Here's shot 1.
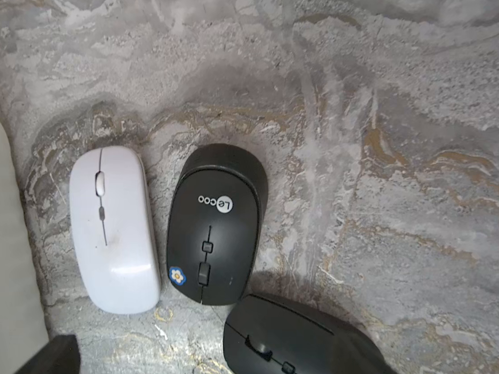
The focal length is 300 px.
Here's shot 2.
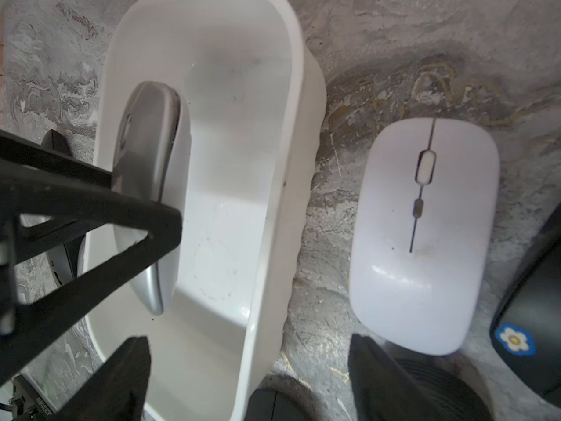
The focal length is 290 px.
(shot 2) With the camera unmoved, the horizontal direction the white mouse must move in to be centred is left.
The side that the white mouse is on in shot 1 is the left.
